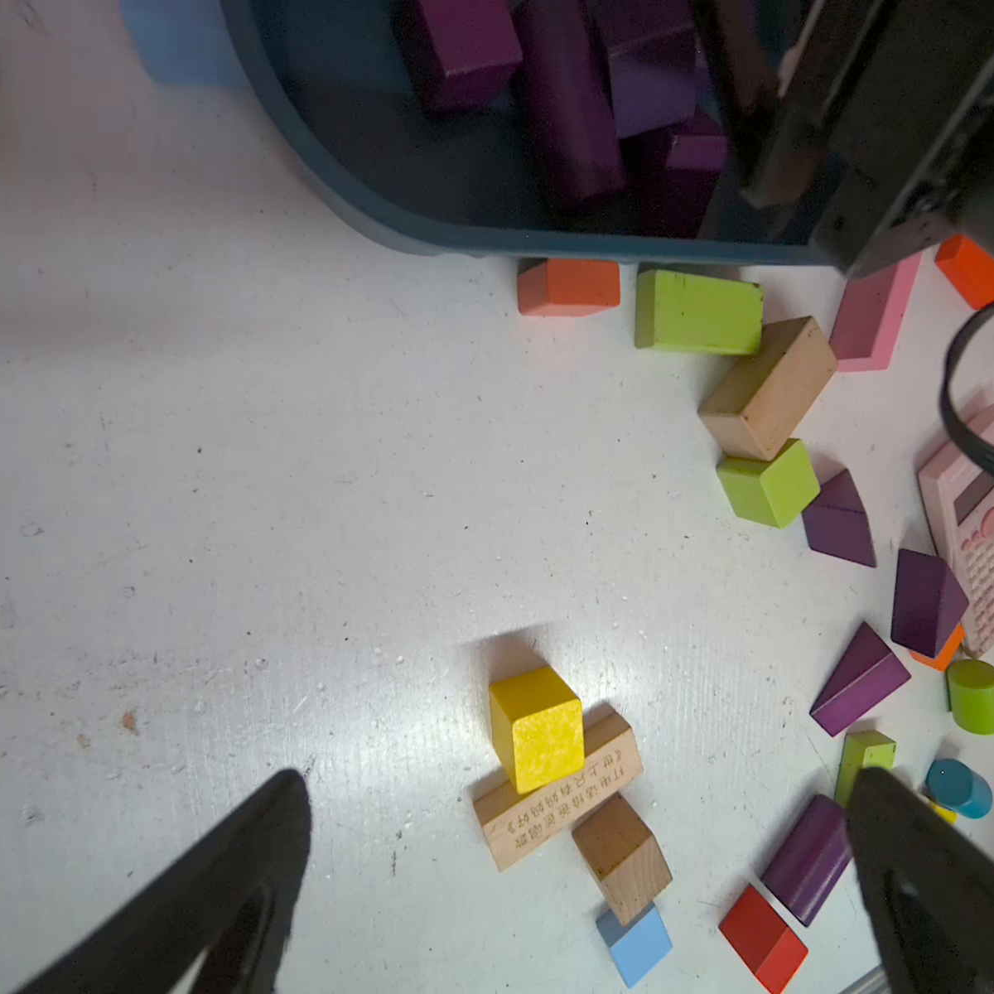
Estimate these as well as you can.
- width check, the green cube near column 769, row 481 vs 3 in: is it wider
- No
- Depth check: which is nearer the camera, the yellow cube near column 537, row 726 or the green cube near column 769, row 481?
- the yellow cube
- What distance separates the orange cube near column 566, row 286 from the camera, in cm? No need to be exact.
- The camera is 19 cm from the orange cube near column 566, row 286.
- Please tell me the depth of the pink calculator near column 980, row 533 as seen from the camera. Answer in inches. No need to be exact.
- 14 in or so.
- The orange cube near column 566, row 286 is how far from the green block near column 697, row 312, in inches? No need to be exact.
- 3 in
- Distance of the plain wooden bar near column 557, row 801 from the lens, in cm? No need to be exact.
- 24 cm, roughly.
